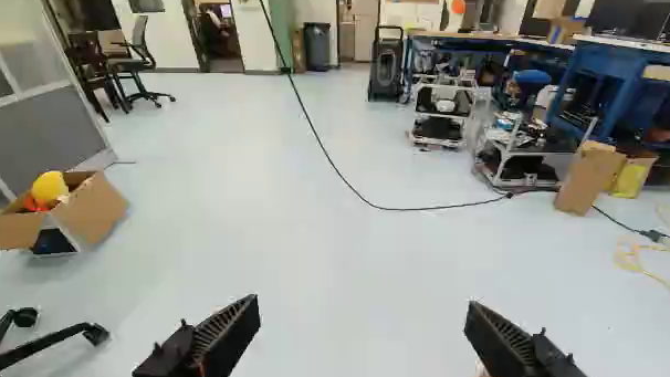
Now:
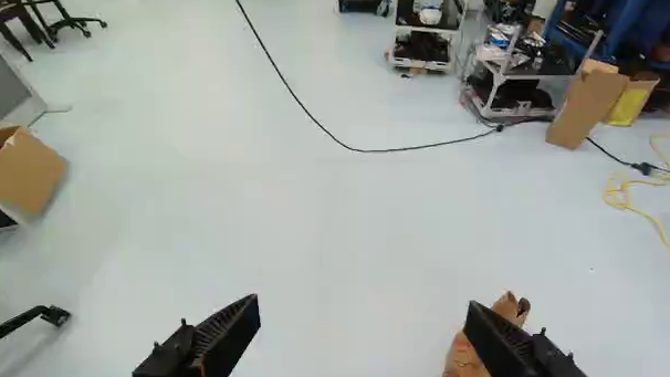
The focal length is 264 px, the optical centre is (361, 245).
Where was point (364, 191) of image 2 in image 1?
[384, 243]
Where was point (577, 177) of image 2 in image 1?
[587, 241]
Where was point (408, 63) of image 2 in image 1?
[426, 140]
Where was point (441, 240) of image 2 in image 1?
[457, 291]
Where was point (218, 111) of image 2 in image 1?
[261, 171]
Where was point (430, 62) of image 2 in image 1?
[445, 140]
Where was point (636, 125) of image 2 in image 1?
[641, 197]
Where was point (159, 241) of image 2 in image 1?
[199, 275]
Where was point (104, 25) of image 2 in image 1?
[173, 100]
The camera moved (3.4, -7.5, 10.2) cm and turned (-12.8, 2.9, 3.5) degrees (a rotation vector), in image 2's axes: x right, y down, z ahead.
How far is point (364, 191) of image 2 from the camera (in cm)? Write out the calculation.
Match in image 1: (384, 243)
Lens distortion: small
With the camera's turn undone = (384, 243) rotated by (12.8, -2.9, -3.5) degrees = (369, 182)
Disparity in y = 182 − 191 = -9 px, too small to triangulate
Depth ≈ 145.4 cm
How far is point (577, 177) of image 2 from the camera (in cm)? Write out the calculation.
Match in image 1: (587, 241)
Lens distortion: small
With the camera's turn undone = (587, 241) rotated by (12.8, -2.9, -3.5) degrees = (569, 169)
Disparity in x = 569 − 577 = -8 px, too small to triangulate
Depth ≈ 156.9 cm
